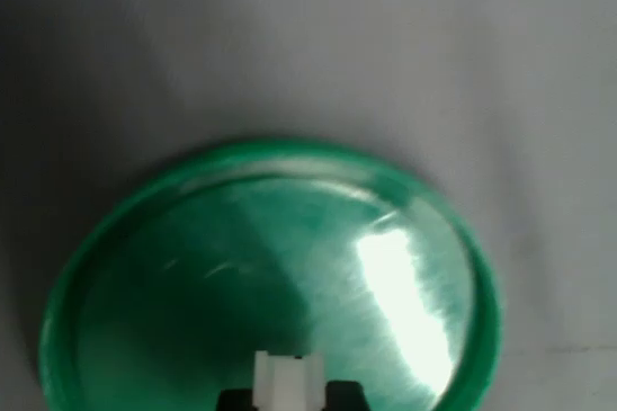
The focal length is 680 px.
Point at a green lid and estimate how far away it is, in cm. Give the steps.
Location: (179, 307)
Opposite edges: (39, 349), (494, 286)
Size in pixels = √((494 − 39)² + (349 − 286)²) = 459 px
Physical size ≈ 8.2 cm
Depth = focal length × physical size ÷ size in pixels = 680 × 8.2 ÷ 459 = 12.1 cm
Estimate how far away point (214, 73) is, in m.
0.105
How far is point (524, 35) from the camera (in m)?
0.105
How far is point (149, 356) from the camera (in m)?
0.127
